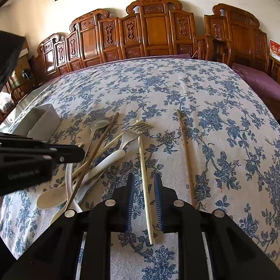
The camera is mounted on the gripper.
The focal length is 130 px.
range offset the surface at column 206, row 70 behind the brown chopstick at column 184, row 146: 21 cm
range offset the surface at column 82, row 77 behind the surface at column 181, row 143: 35 cm
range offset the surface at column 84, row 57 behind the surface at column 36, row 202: 105 cm
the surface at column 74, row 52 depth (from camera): 116 cm
